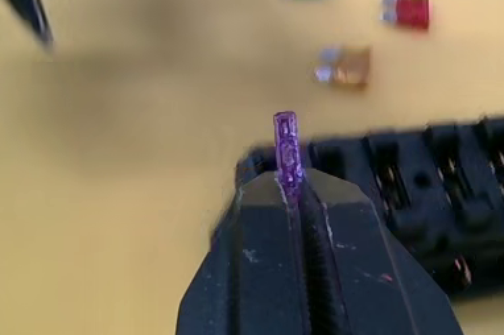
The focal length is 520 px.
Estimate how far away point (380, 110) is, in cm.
17.2
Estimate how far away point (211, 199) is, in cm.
15.6
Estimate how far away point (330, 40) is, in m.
0.189
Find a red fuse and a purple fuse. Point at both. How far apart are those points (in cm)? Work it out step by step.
Red fuse: pixel (408, 11), depth: about 19.4 cm
Purple fuse: pixel (288, 158), depth: about 9.9 cm
Difference across the image: about 7.7 cm
Depth difference = 19.4 - 9.9 = 9.5 cm
Distance = sqrt(difference across the image^2 + depth difference^2) = sqrt(7.7^2 + 9.5^2) = 12.2 cm
